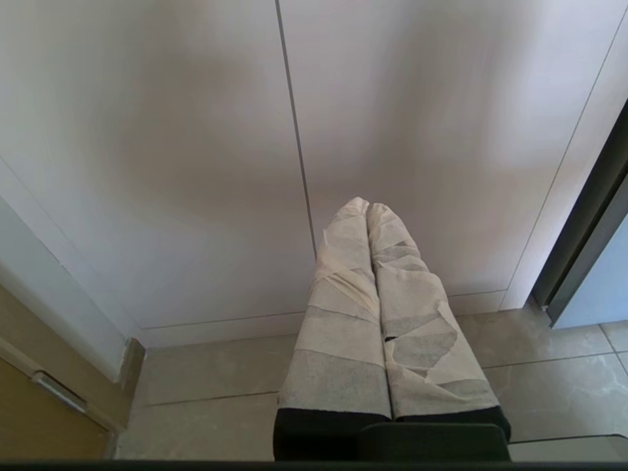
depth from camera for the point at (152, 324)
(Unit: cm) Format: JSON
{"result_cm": 99.6}

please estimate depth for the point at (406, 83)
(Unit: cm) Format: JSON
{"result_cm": 60.8}

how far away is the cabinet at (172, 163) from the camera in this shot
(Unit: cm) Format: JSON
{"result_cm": 67.5}

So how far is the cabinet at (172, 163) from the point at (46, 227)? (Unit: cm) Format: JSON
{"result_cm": 25.5}

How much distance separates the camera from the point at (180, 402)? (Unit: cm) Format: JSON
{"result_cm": 101.8}

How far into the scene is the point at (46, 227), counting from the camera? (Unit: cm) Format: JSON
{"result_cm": 73.4}

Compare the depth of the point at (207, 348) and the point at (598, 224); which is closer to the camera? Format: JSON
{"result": "point at (598, 224)"}

